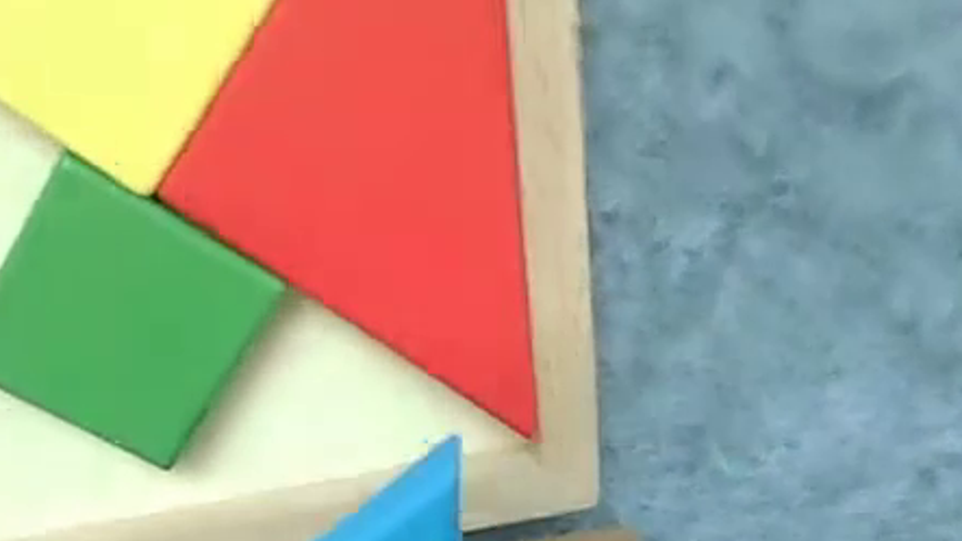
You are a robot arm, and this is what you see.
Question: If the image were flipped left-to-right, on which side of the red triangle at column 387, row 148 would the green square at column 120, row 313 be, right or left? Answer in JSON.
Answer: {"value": "right"}

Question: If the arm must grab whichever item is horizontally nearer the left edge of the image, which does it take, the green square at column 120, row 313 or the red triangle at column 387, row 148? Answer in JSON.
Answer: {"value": "the green square"}

